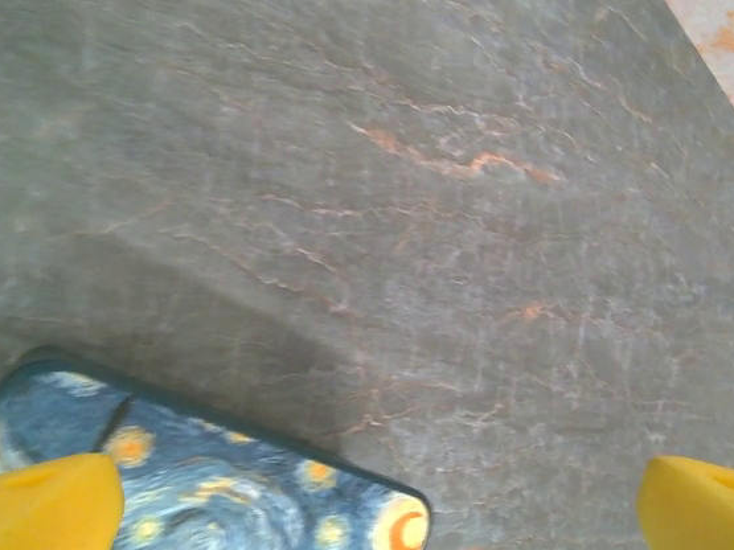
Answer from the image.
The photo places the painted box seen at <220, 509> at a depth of 6.9 inches.
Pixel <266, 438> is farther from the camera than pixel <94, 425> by 1.2 inches.
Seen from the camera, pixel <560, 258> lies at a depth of 15.5 inches.
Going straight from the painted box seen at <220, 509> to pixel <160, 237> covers 4.9 inches.
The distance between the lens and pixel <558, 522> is 15.2 inches.
